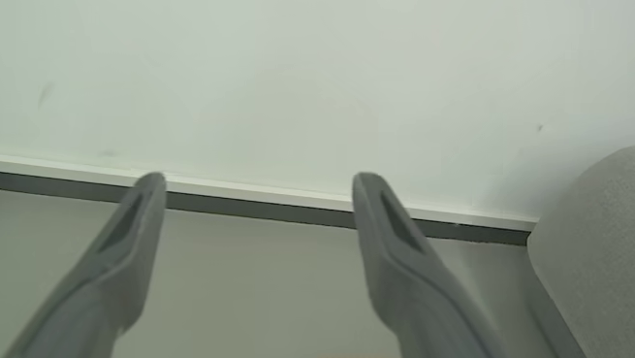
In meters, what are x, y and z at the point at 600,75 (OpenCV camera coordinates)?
(0.409, -0.151, 0.727)

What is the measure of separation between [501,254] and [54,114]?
2.552 ft

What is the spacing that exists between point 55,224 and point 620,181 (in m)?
0.781

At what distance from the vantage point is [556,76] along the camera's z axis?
2.354ft

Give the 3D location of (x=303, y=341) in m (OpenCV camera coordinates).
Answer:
(-0.019, 0.224, 0.652)

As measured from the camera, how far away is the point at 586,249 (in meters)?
0.654

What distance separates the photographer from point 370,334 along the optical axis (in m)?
0.694

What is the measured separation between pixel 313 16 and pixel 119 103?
291 millimetres

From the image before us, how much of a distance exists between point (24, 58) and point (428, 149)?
1.972ft

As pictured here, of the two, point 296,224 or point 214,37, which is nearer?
point 214,37

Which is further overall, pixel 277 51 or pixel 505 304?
pixel 505 304

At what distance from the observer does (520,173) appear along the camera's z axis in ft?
2.719

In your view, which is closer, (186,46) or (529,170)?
(186,46)

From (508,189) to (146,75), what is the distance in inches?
24.50

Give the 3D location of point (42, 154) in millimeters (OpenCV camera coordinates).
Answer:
(-413, -36, 659)

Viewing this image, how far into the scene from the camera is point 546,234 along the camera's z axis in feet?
2.367

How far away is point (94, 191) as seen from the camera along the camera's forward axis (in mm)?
709

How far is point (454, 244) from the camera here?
878 mm

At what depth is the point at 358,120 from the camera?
0.712 metres

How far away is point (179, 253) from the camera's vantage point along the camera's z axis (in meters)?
0.703

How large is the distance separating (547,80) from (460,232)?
0.978ft
